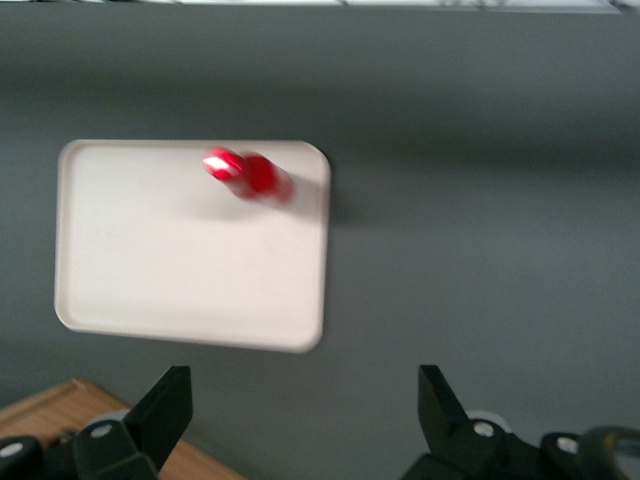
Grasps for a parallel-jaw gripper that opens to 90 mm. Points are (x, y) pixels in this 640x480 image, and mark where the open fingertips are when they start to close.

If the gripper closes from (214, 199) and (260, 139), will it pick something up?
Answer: Yes

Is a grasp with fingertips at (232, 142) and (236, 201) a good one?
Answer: Yes

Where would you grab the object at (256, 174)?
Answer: [[240, 142], [246, 198]]

